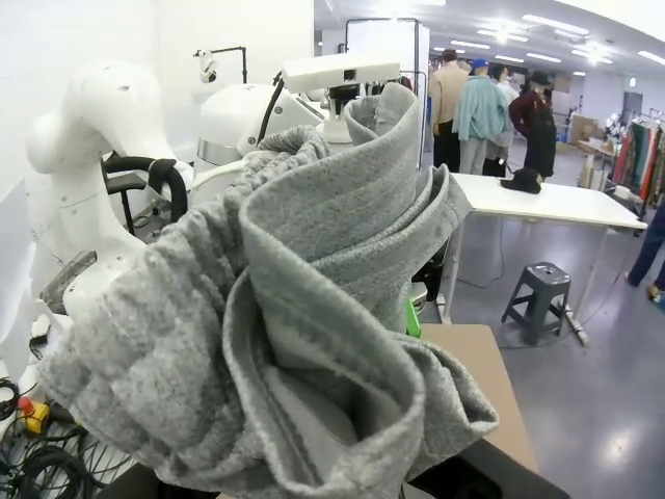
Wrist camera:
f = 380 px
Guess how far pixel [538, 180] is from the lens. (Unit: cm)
It's roughly 184.9 centimeters from the lens.
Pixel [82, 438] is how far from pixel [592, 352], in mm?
Best guess: 2567 millimeters.
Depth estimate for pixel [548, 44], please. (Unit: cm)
472.1 centimeters, roughly.
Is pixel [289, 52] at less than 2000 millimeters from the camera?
no
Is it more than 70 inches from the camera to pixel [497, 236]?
yes
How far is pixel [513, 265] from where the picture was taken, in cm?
About 292.2 centimeters from the camera.
